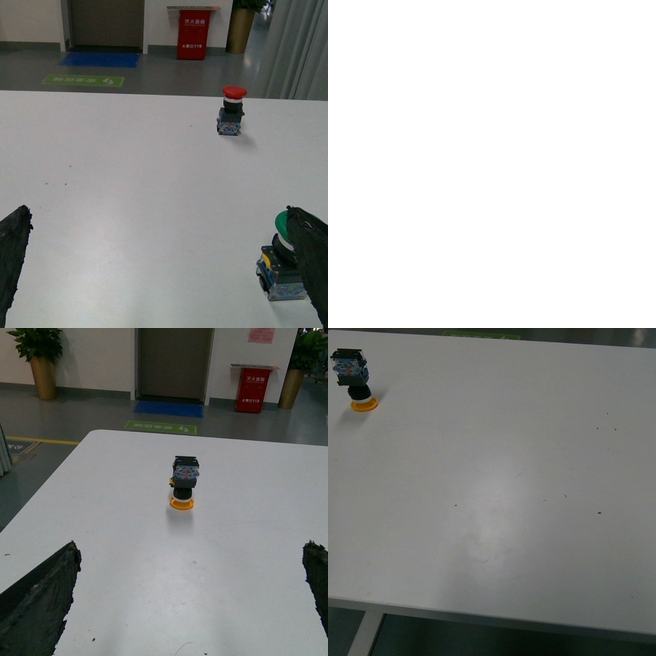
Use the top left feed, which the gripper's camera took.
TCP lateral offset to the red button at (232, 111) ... right: 15.5 centimetres
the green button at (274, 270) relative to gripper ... right: 10.3 centimetres / down: 12.8 centimetres / forward: 7.8 centimetres
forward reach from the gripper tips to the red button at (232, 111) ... 37.0 centimetres
